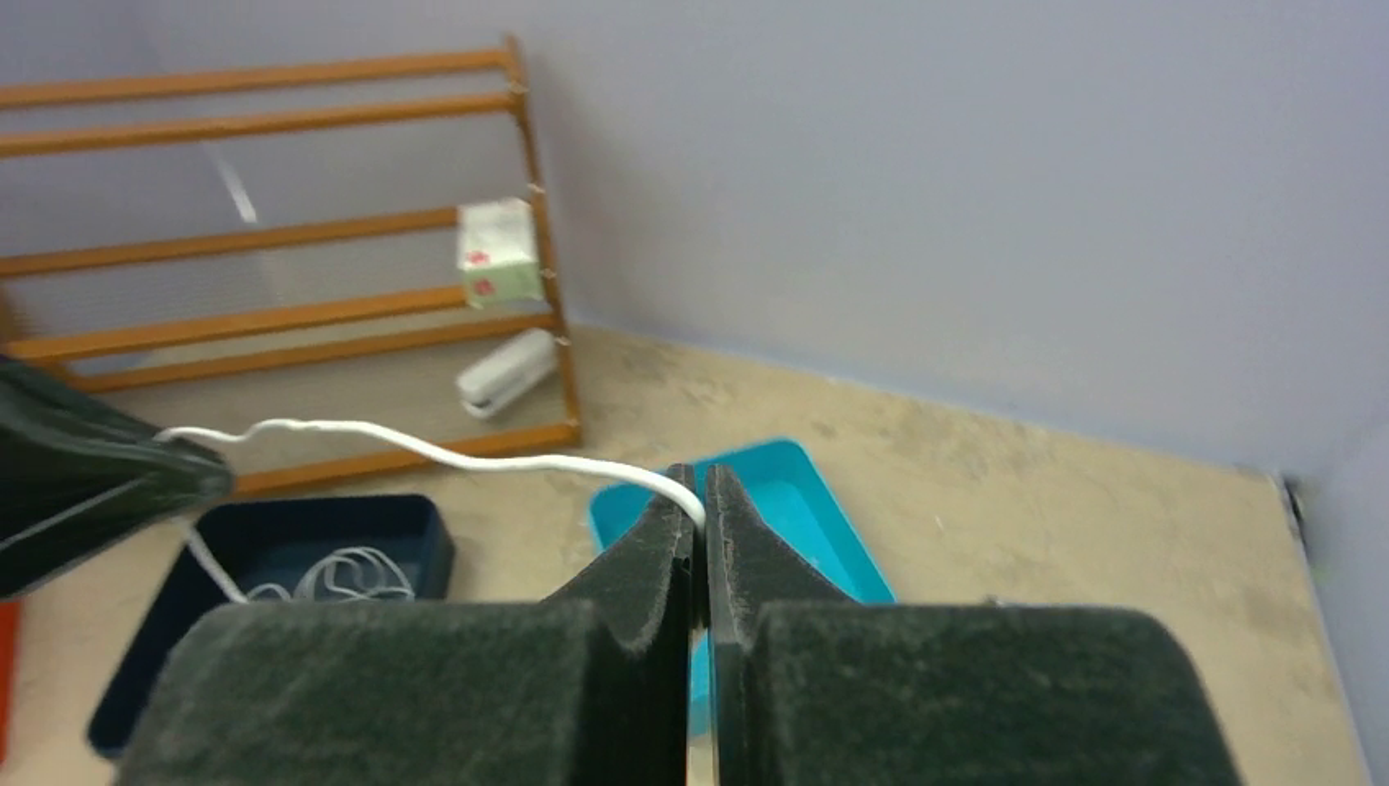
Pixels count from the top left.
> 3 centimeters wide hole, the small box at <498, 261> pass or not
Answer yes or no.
no
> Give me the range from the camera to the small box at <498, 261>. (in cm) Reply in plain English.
The range from the camera to the small box at <498, 261> is 53.3 centimeters.
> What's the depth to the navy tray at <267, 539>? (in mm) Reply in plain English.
Relative to the camera, the navy tray at <267, 539> sits at a depth of 576 millimeters.
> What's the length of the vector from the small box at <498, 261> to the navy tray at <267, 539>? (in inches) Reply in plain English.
Between the small box at <498, 261> and the navy tray at <267, 539>, the distance is 11.8 inches.
